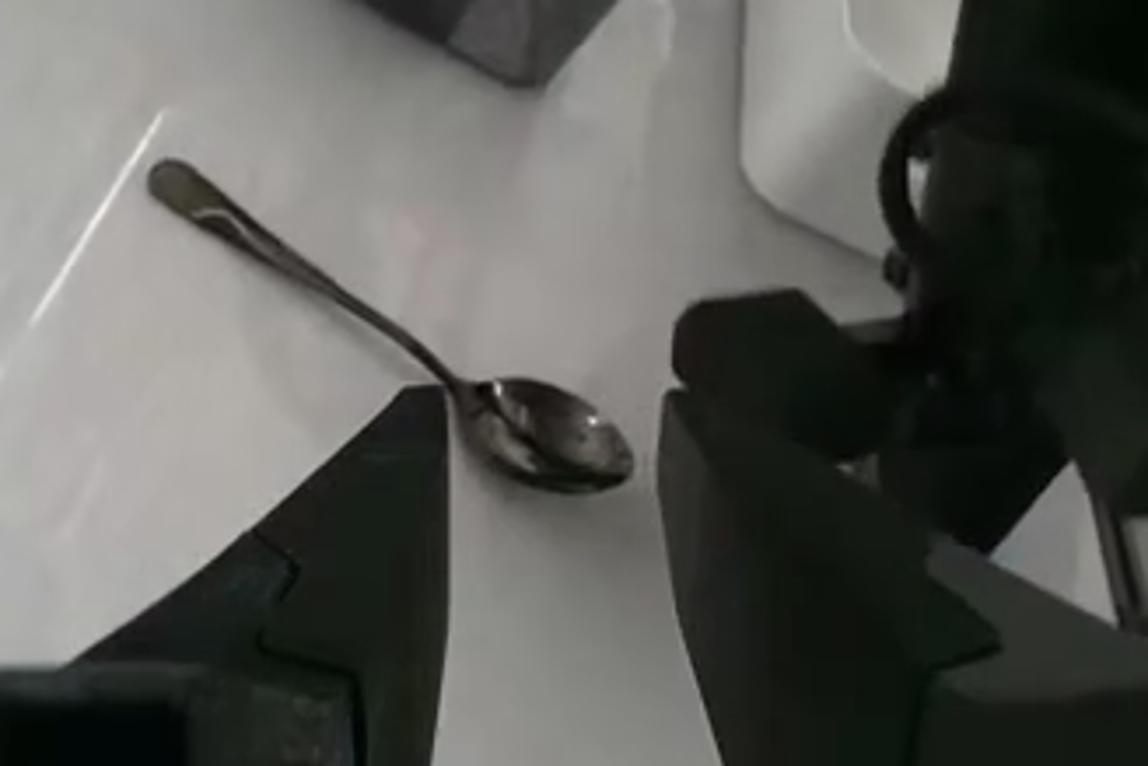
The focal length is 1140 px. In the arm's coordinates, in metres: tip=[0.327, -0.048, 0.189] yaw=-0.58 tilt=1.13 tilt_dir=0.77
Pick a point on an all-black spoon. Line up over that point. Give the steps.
All-black spoon: pixel (540, 435)
Spot straight below the gripper: below the picture
Gap right in the picture ≈ 0.093 m
Gap up in the picture ≈ 0.119 m
Picture right, in the arm's axes = (cos(yaw), sin(yaw)) = (cos(-0.58), sin(-0.58)) = (0.836, -0.548)
Picture up, in the arm's axes = (-sin(yaw), cos(yaw)) = (0.548, 0.836)
Move = gap right · picture right + gap up · picture up = 0.093 · (0.836, -0.548) + 0.119 · (0.548, 0.836) = (0.143, 0.049) m
New position = tip + move = (0.327, -0.048) + (0.143, 0.049) = (0.470, 0.001) m
Distance to move = √(0.143² + 0.049²) = 0.151 m
Lined up before the move (within 0.02 m)? 0.151 ≥ 0.02, so no
